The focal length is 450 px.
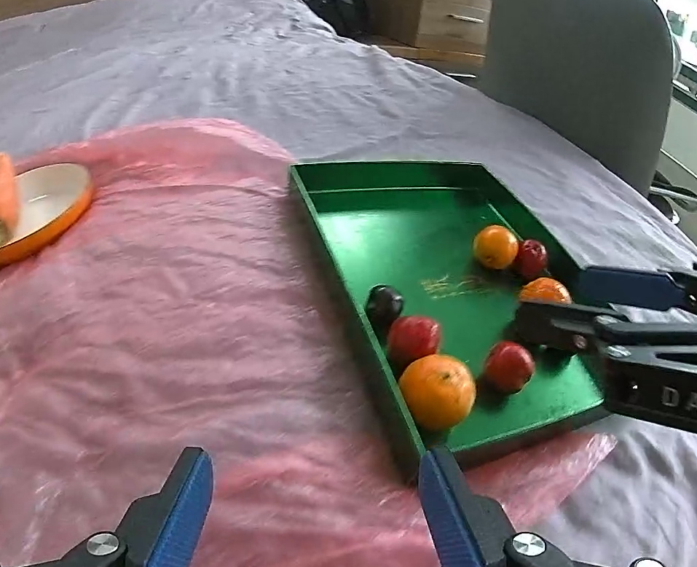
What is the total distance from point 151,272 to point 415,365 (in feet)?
0.65

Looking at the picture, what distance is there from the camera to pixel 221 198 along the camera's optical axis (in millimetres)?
391

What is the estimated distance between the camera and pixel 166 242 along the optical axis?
33.3 centimetres

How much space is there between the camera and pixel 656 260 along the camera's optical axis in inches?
16.94

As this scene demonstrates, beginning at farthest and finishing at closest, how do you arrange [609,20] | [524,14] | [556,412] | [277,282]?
[524,14], [609,20], [277,282], [556,412]

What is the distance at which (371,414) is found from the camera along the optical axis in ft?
0.84

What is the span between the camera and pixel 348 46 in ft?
3.25

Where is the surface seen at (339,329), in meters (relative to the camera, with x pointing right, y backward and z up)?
(-0.006, -0.300, -0.030)

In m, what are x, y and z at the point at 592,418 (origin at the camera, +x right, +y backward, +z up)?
(0.167, -0.260, -0.085)

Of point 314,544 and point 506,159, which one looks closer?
point 314,544

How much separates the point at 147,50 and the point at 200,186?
0.69 meters

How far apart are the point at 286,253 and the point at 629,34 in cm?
64.4

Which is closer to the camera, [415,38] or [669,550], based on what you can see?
[669,550]

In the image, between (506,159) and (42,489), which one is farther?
(506,159)

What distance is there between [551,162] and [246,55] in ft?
2.09

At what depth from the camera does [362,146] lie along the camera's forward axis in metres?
0.53

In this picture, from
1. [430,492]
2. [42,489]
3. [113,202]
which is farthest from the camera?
[113,202]

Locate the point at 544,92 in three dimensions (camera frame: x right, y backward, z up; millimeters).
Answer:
(352, -698, 348)

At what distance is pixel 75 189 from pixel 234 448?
334 mm

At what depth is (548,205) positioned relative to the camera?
47.9 cm

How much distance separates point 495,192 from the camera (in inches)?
17.91

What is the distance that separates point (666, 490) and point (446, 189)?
362 mm

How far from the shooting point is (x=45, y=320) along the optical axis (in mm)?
264
